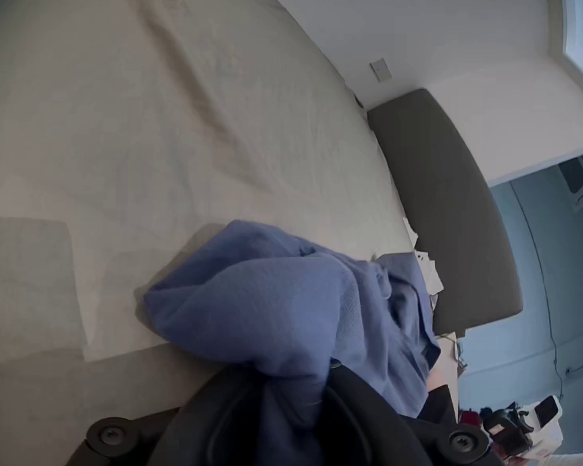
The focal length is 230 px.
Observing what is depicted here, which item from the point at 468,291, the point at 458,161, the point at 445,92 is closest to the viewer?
the point at 468,291

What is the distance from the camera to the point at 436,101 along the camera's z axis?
1125mm

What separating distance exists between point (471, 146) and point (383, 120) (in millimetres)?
595

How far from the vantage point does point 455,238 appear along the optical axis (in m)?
0.906

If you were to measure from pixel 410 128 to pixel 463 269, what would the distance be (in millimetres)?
891

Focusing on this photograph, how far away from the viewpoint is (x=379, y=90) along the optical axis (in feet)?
4.200

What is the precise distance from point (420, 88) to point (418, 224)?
1003mm

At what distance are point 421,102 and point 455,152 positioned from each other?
45.7cm

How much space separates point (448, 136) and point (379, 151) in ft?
1.492

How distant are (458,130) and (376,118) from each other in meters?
0.550

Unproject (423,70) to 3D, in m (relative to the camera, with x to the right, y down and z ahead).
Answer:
(0.869, -1.109, 1.083)

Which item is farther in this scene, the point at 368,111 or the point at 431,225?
the point at 368,111

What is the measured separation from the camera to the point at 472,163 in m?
0.912

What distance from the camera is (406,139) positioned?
46.86 inches

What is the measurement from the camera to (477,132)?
3.177ft

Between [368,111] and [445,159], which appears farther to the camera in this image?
[368,111]

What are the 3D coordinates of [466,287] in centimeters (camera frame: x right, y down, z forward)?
(80.8, 23.6, 81.6)

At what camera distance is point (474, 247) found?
0.835 metres

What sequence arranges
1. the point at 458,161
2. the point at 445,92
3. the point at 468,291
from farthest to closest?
the point at 445,92 → the point at 458,161 → the point at 468,291

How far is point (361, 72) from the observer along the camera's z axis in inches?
45.68

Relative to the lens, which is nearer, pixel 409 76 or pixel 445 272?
pixel 445 272

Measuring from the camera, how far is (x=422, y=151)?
1108 mm

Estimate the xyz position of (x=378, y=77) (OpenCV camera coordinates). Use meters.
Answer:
(0.560, -1.030, 1.184)
